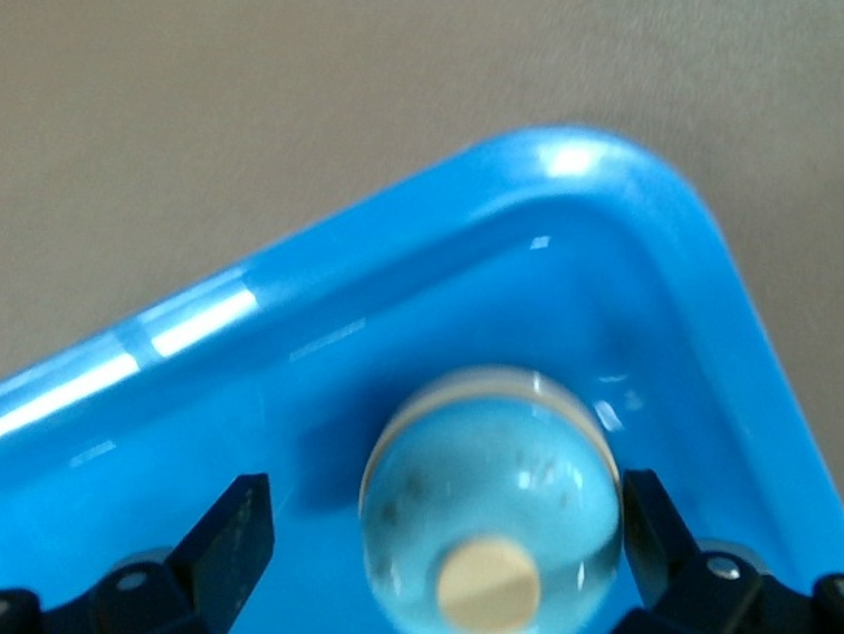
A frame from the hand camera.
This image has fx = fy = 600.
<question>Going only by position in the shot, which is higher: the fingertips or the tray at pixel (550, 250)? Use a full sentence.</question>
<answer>In the shot, the tray at pixel (550, 250) appears higher than the fingertips.</answer>
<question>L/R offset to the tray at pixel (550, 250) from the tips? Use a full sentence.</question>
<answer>Taken left-right from the claw, the tray at pixel (550, 250) is located 2.6 centimetres right.</answer>
